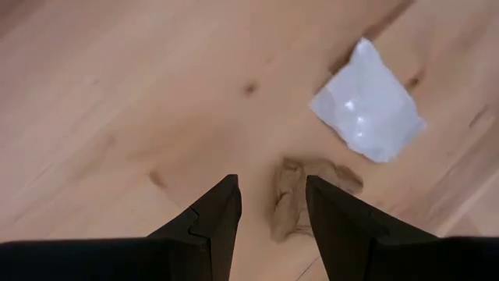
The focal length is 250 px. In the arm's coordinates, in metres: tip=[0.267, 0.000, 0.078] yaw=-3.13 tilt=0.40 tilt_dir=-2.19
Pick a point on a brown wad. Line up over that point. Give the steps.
Brown wad: at (300, 198)
Going straight down, the gripper lands at: (239, 165)
Error right in the image ≈ 0.044 m
Error up in the image ≈ -0.025 m
Image right, in the arm's axes = (cos(yaw), sin(yaw)) = (cos(-3.13), sin(-3.13)) = (-1.000, -0.012)
Image up, in the arm's axes = (-sin(yaw), cos(yaw)) = (0.012, -1.000)
Move = error right * image right + error up * image up = 0.044 * (-1.000, -0.012) + (-0.025) * (0.012, -1.000) = (-0.044, 0.024) m
Target = tip + move = (0.267, 0.000) + (-0.044, 0.024) = (0.223, 0.024) m
Length of the move = sqrt((-0.044)^2 + 0.024^2) = 0.050 m
Lined up before the move (within 0.02 m)? 0.050 >= 0.02, so no
